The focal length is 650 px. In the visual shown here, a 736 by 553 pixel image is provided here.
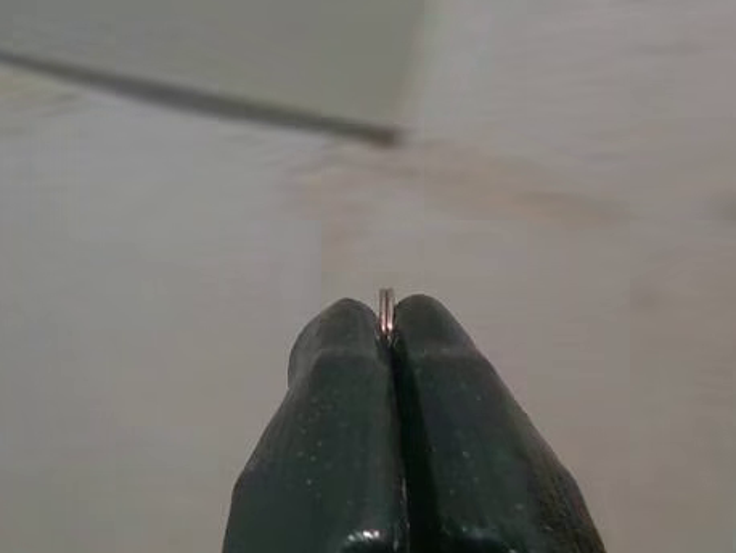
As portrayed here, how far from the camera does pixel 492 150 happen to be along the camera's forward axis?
35.4cm

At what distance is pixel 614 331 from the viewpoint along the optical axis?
378mm

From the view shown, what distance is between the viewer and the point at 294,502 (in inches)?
2.33

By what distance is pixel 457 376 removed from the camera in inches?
2.92

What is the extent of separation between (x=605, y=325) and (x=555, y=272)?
42 mm

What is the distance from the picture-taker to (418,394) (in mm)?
73

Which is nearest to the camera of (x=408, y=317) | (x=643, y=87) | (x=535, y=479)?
(x=535, y=479)

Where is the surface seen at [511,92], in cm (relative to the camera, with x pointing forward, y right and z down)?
(33.9, 7.2, -9.3)

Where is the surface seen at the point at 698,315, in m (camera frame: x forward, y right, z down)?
(0.363, 0.175, 0.021)

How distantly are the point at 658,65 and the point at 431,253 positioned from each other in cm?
14.7

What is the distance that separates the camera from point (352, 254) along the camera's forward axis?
39.9cm

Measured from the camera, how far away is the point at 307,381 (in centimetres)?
7.3

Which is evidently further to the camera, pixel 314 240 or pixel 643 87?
pixel 314 240

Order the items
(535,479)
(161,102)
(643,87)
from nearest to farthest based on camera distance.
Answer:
(535,479) → (643,87) → (161,102)

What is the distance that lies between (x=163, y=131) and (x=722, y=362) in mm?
347

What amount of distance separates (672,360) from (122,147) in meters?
0.352

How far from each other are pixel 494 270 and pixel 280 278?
134 mm

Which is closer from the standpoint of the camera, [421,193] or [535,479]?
[535,479]

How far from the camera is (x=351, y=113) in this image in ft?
1.194

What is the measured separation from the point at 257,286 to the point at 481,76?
0.622 feet

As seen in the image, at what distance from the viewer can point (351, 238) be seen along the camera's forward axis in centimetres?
39.6

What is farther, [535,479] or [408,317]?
[408,317]

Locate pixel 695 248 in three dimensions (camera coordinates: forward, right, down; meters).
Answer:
(0.349, 0.167, -0.014)
